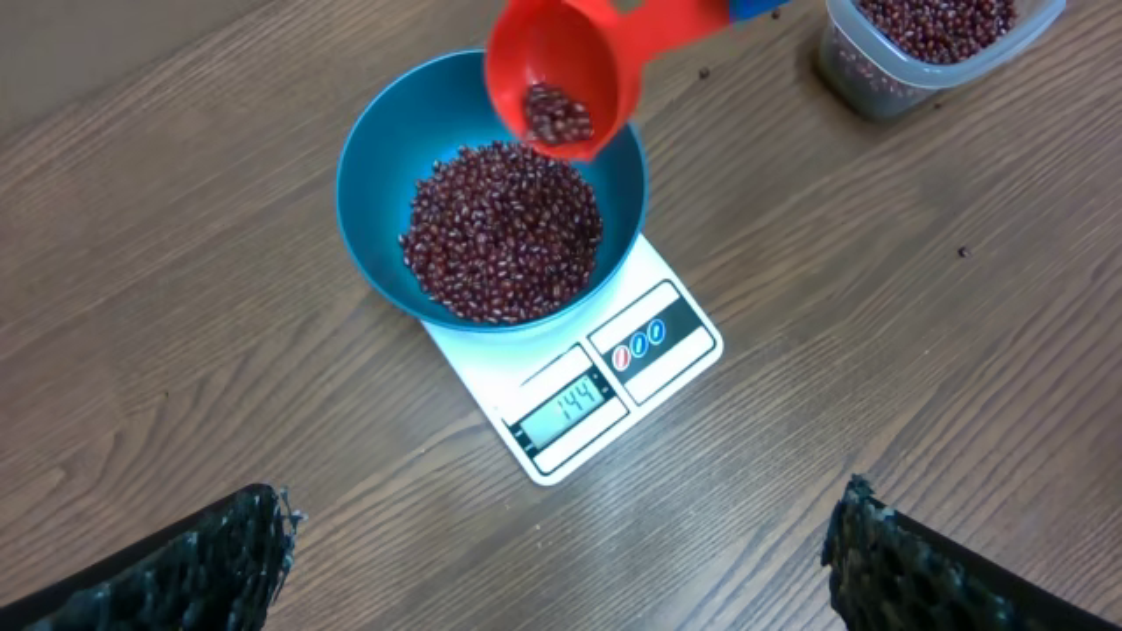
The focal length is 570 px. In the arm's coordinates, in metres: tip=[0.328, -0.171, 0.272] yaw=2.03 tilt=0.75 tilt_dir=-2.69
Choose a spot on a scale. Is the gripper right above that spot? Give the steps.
Scale: at (605, 395)
Spot straight below the gripper: (555, 496)
Offset right in the picture ≈ 0.031 m
Offset up in the picture ≈ 0.061 m
Picture right, in the arm's axes = (cos(yaw), sin(yaw)) = (cos(2.03), sin(2.03)) = (-0.443, 0.896)
Picture up, in the arm's axes = (-sin(yaw), cos(yaw)) = (-0.896, -0.443)
Move = offset right * picture right + offset up * picture up = 0.031 * (-0.443, 0.896) + 0.061 * (-0.896, -0.443) = (-0.068, 0.001) m
Target = tip + move = (0.328, -0.171) + (-0.068, 0.001) = (0.260, -0.170) m
Length of the move = sqrt((-0.068)^2 + 0.001^2) = 0.068 m
Lined up (within 0.02 m)? 0.068 >= 0.02, so no
